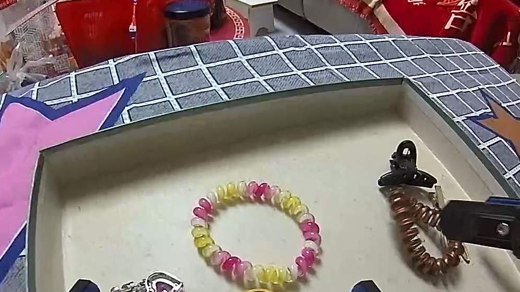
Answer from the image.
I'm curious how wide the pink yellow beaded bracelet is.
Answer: Just about 73mm.
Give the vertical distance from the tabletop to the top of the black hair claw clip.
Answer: Its top is 25mm up.
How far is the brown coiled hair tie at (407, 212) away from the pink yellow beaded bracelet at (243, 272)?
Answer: Estimated: 109mm.
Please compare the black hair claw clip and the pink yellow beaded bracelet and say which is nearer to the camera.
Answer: Pretty sure it's the pink yellow beaded bracelet.
